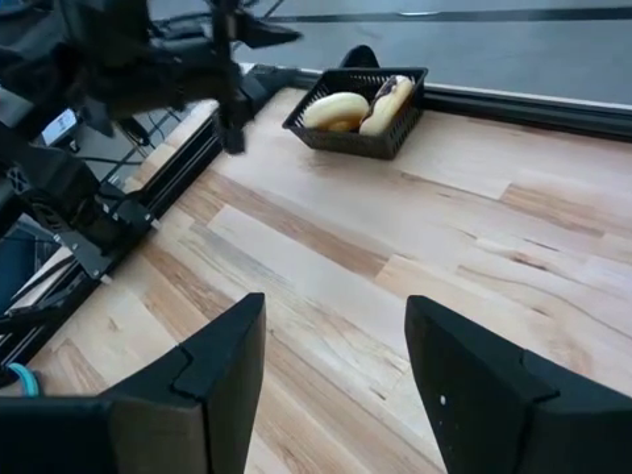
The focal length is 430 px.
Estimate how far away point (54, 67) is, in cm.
34.2
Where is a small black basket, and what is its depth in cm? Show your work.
Position in the image: (362, 79)
Edges: (291, 113), (420, 113)
Apparent size = 420 − 291 = 129 px
True size ≈ 16.4 cm
Distance from the camera = focal length × true size / apparent size = 430 × 16.4 / 129 = 54.7 cm
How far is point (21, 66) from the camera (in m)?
0.346
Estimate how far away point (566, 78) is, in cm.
163.5
